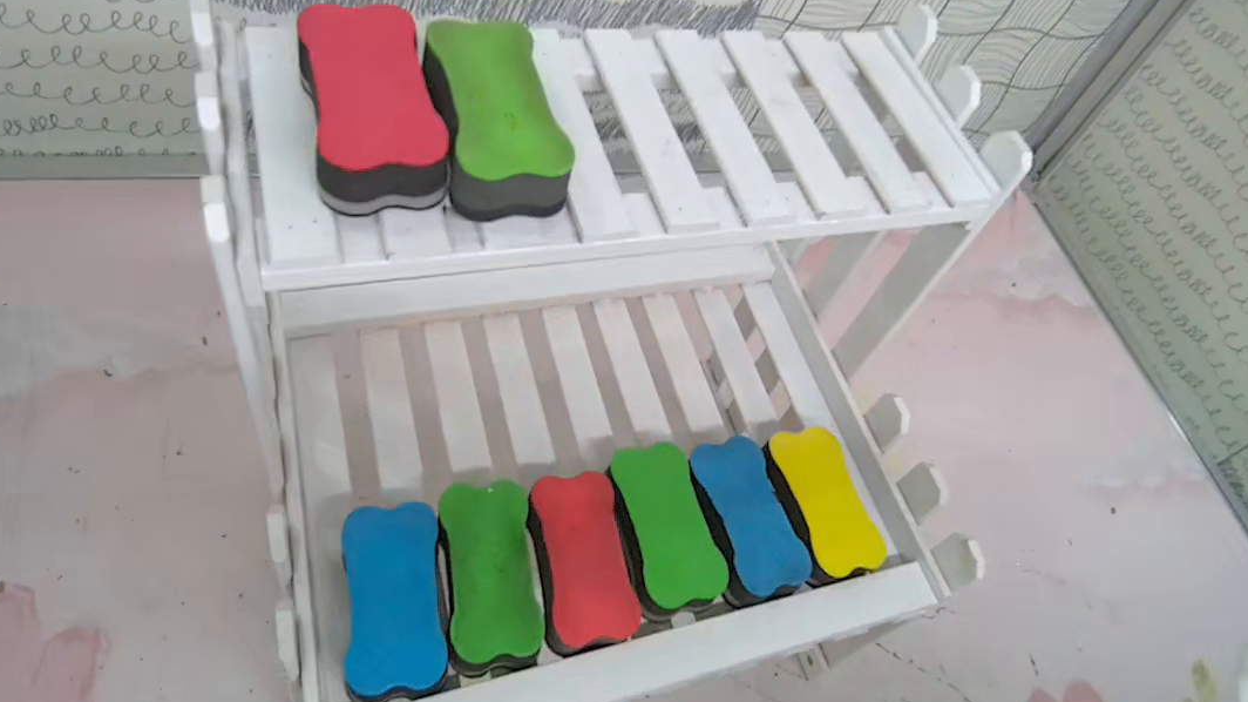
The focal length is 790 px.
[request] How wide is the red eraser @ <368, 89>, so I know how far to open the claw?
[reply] Roughly 34 millimeters.
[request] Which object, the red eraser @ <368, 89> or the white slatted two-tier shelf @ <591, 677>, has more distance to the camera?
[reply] The white slatted two-tier shelf.
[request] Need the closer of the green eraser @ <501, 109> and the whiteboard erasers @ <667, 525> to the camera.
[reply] The green eraser.
